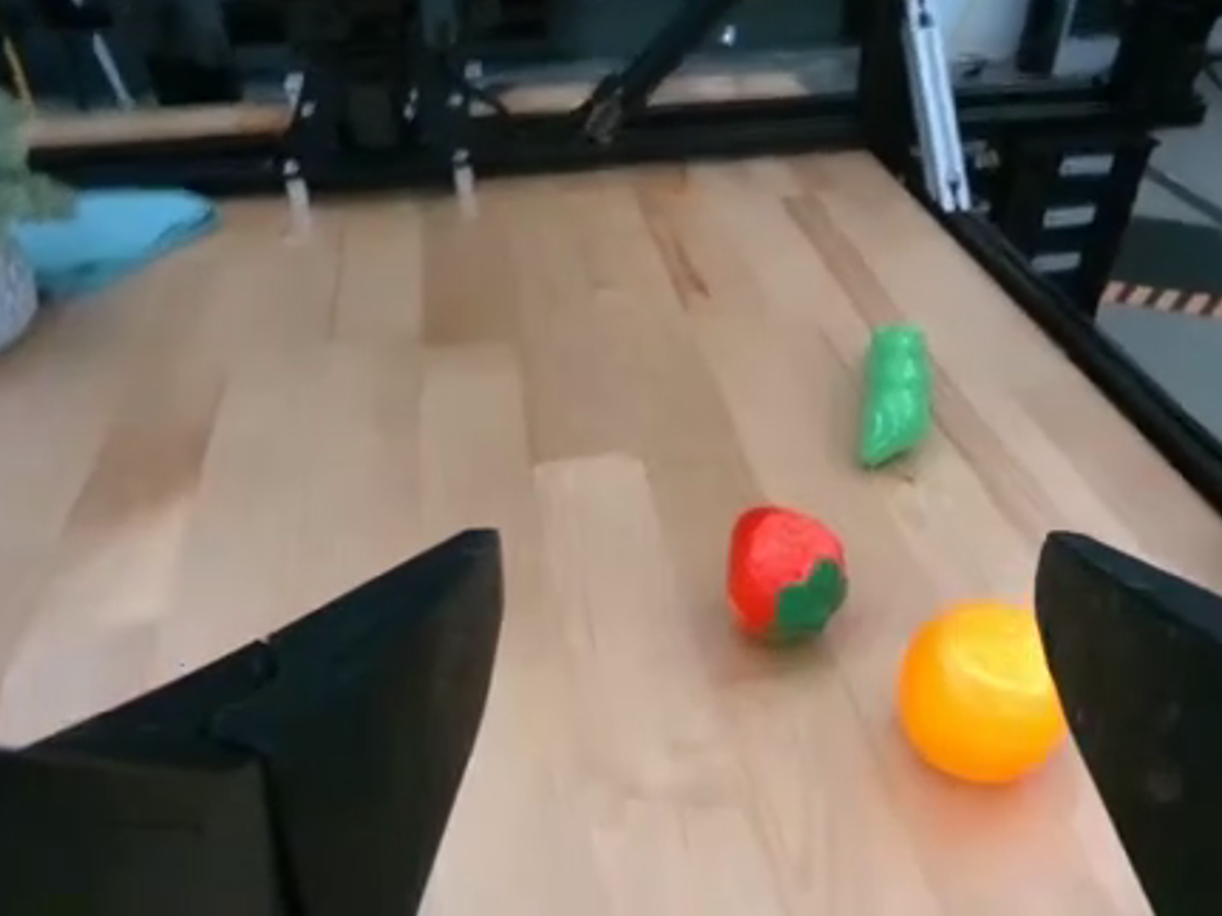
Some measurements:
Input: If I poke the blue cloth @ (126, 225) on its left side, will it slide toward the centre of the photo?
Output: Yes.
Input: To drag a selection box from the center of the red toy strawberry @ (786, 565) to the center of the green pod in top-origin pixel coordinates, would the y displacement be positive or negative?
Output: Negative.
